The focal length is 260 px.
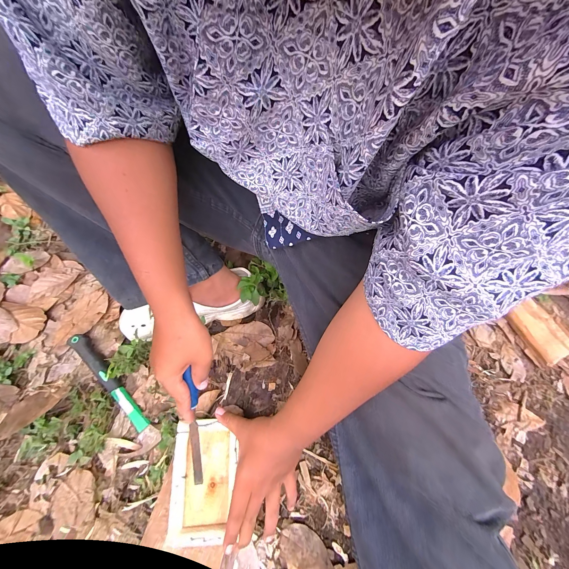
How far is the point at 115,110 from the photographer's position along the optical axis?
0.678 ft

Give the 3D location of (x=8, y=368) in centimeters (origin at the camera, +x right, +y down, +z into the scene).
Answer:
(-50.1, 15.3, 47.4)

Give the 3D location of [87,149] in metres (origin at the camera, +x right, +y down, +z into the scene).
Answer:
(-0.172, -0.117, 0.227)

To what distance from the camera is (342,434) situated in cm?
32.8

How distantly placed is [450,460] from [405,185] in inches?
10.56

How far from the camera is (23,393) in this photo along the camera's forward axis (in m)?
0.461

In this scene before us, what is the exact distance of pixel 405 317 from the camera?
0.201m

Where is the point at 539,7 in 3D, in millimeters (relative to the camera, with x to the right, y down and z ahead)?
(93, -101, 95)

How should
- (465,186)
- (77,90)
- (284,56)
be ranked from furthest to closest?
(77,90), (284,56), (465,186)

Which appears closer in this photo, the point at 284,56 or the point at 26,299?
the point at 284,56

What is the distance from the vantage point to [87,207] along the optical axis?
34.7 cm

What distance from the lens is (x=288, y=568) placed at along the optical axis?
0.372 metres

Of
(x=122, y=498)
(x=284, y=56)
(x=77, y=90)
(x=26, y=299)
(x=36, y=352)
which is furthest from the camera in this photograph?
(x=26, y=299)

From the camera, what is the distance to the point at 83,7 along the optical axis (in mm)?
164

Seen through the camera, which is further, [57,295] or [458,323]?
[57,295]

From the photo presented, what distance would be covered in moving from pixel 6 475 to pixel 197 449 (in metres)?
0.328

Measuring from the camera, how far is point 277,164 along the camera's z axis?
22.8 cm

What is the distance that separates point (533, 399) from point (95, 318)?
893 millimetres

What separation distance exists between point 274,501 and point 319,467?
0.104m

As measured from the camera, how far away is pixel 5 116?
266mm

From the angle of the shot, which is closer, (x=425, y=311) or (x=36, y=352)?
(x=425, y=311)

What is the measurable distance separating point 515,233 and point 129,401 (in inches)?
21.92

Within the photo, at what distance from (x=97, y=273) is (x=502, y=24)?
0.476 m
